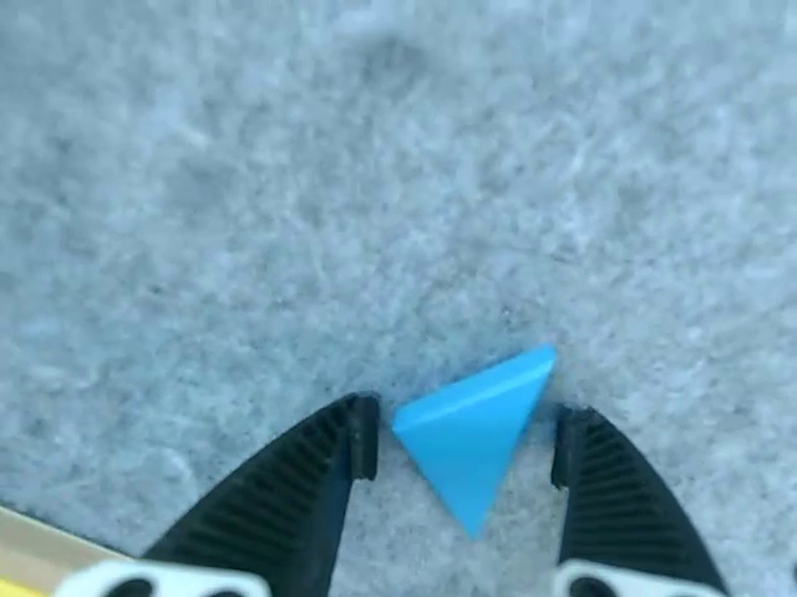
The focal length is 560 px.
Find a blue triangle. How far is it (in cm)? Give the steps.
Position in the image: (477, 429)
Edges: (418, 399), (516, 443)
Apparent size = sqrt((516 - 418)^2 + (443 - 399)^2) = 107 px
Actual size ≈ 2.1 cm
Distance from the camera = focal length * actual size / apparent size = 560 * 2.1 / 107 = 11.0 cm
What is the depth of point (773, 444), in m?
0.116
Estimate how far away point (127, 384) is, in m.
0.116
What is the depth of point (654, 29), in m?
0.084
